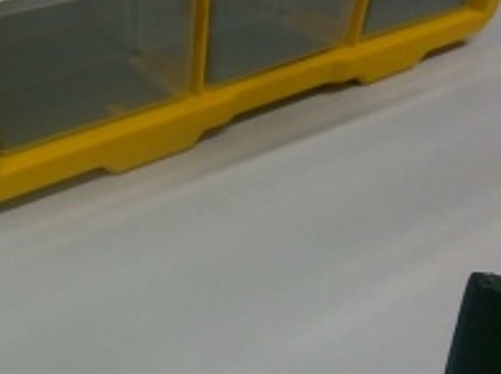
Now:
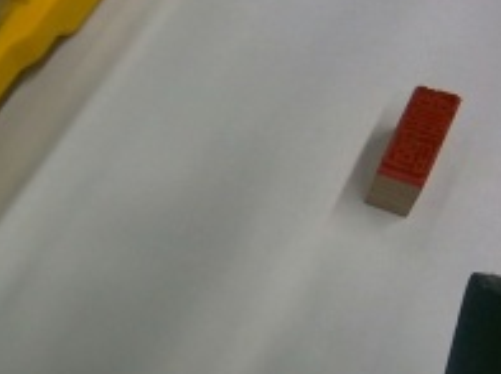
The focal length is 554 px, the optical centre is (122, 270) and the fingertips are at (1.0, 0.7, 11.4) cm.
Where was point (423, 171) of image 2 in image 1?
out of view
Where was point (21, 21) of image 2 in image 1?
[344, 53]
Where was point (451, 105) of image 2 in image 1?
out of view
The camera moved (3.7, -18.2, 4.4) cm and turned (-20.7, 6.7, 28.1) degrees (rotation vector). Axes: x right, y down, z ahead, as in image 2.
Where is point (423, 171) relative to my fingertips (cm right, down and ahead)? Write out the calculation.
In image 1: out of view, so can't triangulate
Depth by eye ≈ 17.1 cm
Right of the camera = (x - centre x) * depth / focal length = (423 - 122) * 17.1 / 554 = 9.3 cm
Down from the camera = (y - centre y) * depth / focal length = (171 - 270) * 17.1 / 554 = -3.1 cm
From the fingertips = (right, down, depth) - fingertips = (9.3, -3.1, 17.1) - (1.0, 0.7, 11.4) = (8.3, -3.8, 5.7) cm
Would the fingertips close on that exact spot? no
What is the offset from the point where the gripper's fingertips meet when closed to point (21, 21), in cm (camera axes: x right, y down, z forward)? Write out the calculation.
In image 1: (344, 53)
Lens distortion: small
Corrected for the turn = (344, 53) rotated by (20.7, -6.7, -28.1) degrees = (111, -304)
Shift in y = -304 - 21 = -325 px
Pixels from centre = -304 - 270 = -574 px
Depth = (focal length * move down - pixels from centre * move ahead) / shift = (554 * (-18.2) - (-574) * 4.4) / (-325) = (-10082.8 - (-2525.6)) / (-325) = -7557.2 / (-325) = 23.3 cm
Right of the camera = (x - centre x) * depth / focal length = (21 - 122) * 23.3 / 554 = -4.2 cm
Down from the camera = (y - centre y) * depth / focal length = (21 - 270) * 23.3 / 554 = -10.5 cm
From the fingertips = (right, down, depth) - fingertips = (-4.2, -10.5, 23.3) - (1.0, 0.7, 11.4) = (-5.2, -11.2, 11.9) cm
Would the fingertips close on that exact spot? no
